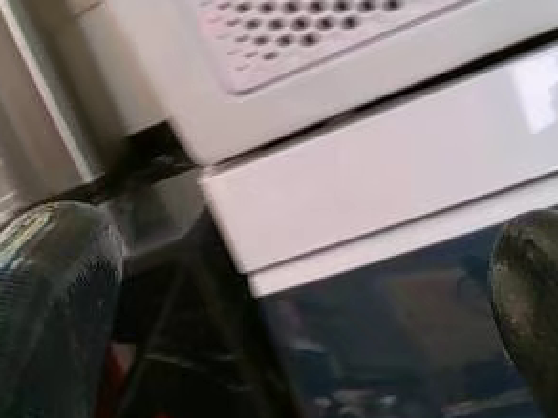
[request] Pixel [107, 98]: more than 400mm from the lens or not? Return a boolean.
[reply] True
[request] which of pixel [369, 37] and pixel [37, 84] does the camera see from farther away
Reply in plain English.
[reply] Given pixel [369, 37] and pixel [37, 84], the farther one from the lens is pixel [37, 84].
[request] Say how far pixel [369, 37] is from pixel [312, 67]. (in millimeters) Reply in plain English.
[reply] From pixel [369, 37] to pixel [312, 67] it is 28mm.
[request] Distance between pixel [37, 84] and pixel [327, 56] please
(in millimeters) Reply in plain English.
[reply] distance from pixel [37, 84] to pixel [327, 56] is roughly 498mm
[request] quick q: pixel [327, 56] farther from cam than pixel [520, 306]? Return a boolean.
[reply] True
